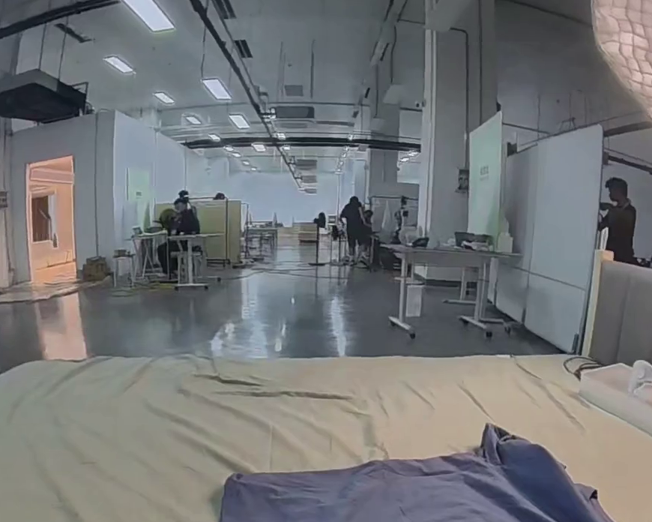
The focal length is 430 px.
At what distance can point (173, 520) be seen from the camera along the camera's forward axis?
18.68 inches

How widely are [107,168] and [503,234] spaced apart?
239.40 inches

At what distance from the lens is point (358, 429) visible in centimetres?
77.0

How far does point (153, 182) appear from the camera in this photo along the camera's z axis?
743.7 centimetres

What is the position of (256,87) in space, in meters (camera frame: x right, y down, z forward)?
(-1.287, -3.352, 7.790)

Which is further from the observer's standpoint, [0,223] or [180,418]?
[0,223]

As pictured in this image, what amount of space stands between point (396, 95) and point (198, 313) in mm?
5347

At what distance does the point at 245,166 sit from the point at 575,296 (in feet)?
19.86

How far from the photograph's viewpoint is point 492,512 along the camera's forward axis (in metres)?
0.50

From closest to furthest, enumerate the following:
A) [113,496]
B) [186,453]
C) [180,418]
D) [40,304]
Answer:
[113,496] < [186,453] < [180,418] < [40,304]

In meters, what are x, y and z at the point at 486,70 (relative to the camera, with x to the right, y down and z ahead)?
(2.409, -3.110, 6.120)

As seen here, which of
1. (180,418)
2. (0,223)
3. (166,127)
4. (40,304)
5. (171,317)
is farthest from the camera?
(166,127)

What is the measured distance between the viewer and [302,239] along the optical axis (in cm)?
742.6

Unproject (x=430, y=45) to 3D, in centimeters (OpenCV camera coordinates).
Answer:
(155.3, -347.3, 619.0)

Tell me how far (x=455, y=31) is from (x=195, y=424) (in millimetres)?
7013

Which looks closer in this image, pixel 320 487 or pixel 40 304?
pixel 320 487

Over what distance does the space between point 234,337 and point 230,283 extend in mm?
2771

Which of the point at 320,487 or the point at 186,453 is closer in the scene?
the point at 320,487

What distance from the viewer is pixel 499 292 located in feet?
14.68

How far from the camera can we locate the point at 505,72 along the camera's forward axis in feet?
21.48

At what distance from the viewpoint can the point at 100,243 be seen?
6.65 metres

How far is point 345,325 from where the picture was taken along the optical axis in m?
3.78

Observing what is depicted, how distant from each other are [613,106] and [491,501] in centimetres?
852.6
